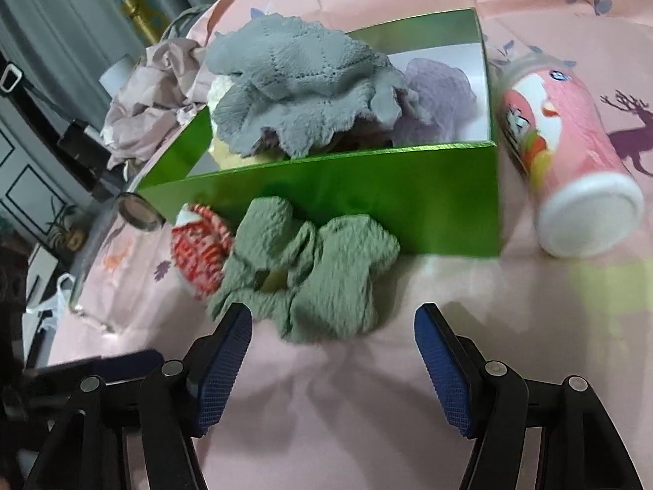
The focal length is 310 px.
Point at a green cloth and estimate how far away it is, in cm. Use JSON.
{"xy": [333, 264], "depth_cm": 13.4}
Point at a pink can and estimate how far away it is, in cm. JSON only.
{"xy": [588, 201], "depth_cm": 8.7}
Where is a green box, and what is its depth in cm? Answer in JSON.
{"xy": [435, 196], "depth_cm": 11.7}
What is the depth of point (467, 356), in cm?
8.0
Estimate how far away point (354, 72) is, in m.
0.173
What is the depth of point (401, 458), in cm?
9.6
